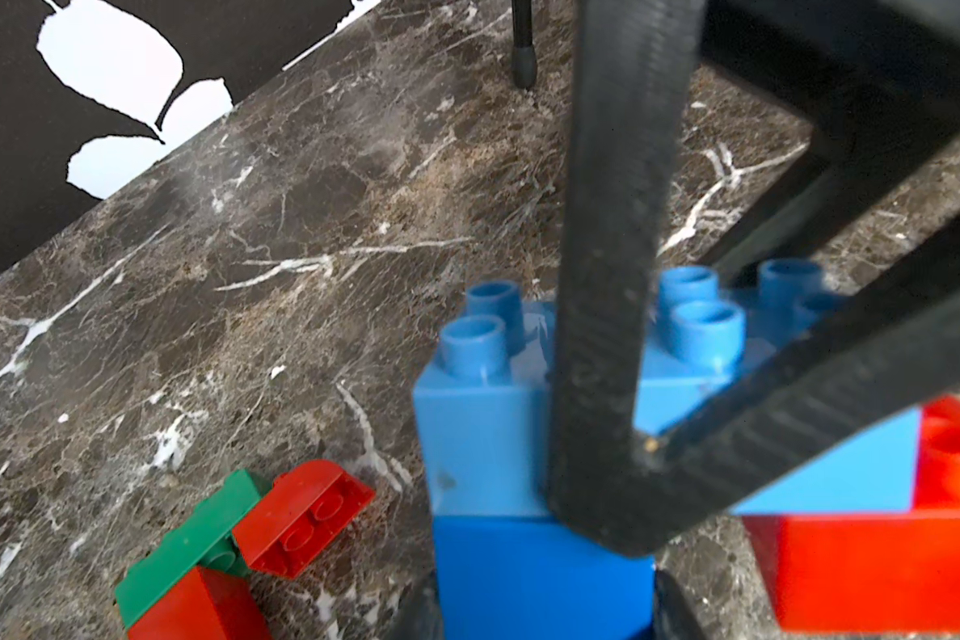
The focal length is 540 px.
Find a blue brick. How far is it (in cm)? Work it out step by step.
Position in the image: (544, 603)
Endpoints: (444, 619), (648, 634)
Size in the image = √((648 − 444)² + (634 − 619)²) = 205 px
Physical size ≈ 3.0 cm
Depth = focal length × physical size / size in the image = 540 × 3.0 / 205 = 7.9 cm
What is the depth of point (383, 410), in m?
0.27
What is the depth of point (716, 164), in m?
0.31
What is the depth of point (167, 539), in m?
0.23
